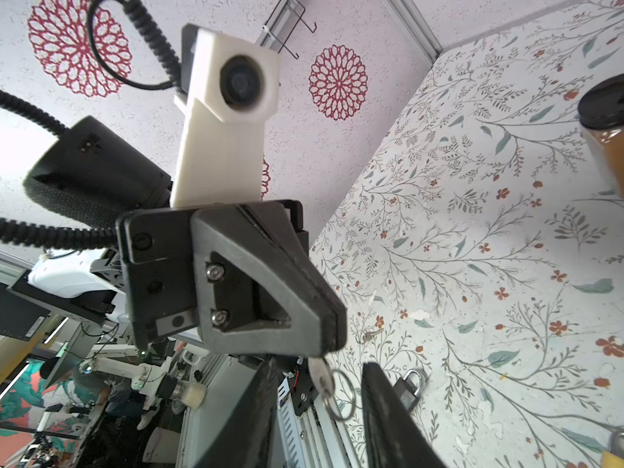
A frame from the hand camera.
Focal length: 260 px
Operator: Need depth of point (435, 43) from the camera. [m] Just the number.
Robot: 0.70
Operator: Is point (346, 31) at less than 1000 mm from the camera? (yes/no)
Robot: yes
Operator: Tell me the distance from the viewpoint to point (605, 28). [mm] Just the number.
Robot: 341
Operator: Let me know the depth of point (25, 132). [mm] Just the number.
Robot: 551
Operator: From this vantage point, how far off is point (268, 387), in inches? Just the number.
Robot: 3
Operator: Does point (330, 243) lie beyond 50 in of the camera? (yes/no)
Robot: no
